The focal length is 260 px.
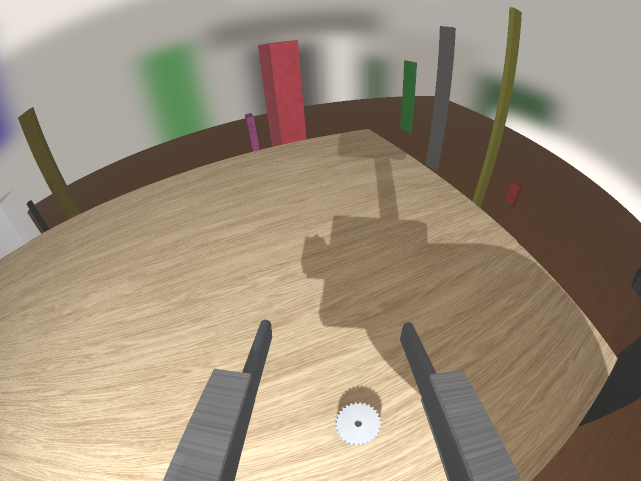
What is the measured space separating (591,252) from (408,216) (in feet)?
8.085

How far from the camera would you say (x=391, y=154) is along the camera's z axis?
576 millimetres

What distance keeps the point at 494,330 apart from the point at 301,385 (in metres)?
0.227

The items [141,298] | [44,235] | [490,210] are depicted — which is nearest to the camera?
[141,298]

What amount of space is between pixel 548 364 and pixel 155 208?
0.708 metres

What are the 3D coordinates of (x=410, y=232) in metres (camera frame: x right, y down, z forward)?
(0.135, -0.011, 0.381)

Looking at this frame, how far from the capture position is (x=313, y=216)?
0.421m

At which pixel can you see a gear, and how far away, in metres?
(357, 415), 0.191 metres

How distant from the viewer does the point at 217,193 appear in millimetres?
495

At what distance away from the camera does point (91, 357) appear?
0.238 m

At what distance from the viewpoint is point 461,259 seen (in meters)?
0.336

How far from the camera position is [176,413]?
204mm

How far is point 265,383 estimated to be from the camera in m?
0.234

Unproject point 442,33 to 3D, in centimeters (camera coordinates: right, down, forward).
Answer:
(99.7, -169.5, 152.9)

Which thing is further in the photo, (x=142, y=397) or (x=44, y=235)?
(x=44, y=235)

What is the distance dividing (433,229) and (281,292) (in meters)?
0.245

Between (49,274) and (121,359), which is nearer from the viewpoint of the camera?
(121,359)

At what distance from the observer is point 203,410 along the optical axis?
0.241 feet
